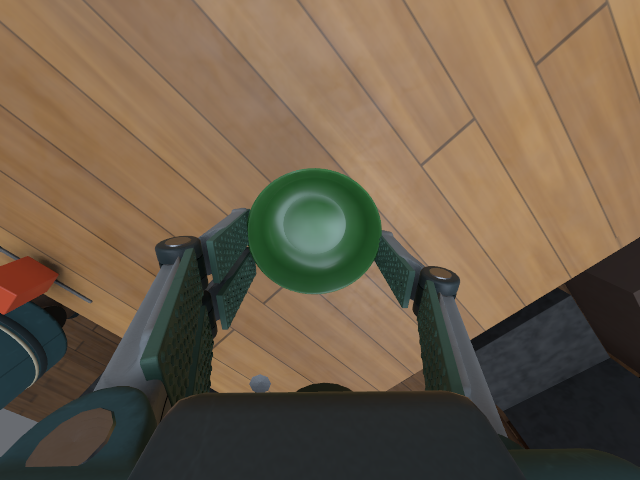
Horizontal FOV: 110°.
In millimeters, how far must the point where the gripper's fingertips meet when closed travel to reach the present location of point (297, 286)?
41

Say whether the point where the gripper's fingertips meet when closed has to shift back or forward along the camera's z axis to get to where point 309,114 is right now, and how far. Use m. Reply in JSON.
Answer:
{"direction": "forward", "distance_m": 0.134}

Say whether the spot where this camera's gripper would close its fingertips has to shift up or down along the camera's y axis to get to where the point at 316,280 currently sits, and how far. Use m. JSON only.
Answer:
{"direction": "down", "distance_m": 0.027}

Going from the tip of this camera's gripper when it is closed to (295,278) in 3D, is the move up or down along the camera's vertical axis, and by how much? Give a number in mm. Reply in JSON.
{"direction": "down", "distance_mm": 24}

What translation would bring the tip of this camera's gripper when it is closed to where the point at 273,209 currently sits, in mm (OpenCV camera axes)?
(-36, -37, 18)

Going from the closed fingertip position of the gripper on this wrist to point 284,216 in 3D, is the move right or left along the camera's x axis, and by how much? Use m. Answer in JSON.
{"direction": "left", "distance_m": 0.027}

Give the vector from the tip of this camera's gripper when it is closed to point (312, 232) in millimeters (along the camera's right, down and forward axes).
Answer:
(-3, -17, 33)

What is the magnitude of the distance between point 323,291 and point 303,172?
0.101 m

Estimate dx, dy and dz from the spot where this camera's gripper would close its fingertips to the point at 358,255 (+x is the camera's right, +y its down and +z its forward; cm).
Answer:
(3.9, 0.3, 2.6)

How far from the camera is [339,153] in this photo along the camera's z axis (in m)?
0.330

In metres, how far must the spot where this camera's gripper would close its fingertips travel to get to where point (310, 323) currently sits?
0.315

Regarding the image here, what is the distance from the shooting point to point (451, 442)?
19 millimetres

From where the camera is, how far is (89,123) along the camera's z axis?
30.7 centimetres

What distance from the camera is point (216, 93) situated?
0.977ft

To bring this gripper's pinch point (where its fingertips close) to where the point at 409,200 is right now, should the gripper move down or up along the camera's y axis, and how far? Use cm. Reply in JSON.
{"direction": "up", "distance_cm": 7.3}

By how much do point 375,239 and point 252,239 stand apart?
99 millimetres

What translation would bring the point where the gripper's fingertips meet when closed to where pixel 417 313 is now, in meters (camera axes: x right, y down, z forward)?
(0.061, 0.032, -0.046)

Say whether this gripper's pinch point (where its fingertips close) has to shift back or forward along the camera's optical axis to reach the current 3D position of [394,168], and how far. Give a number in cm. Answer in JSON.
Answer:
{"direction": "forward", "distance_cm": 16.4}

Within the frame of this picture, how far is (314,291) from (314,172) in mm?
100

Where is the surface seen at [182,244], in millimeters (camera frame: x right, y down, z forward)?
(-67, 2, 109)
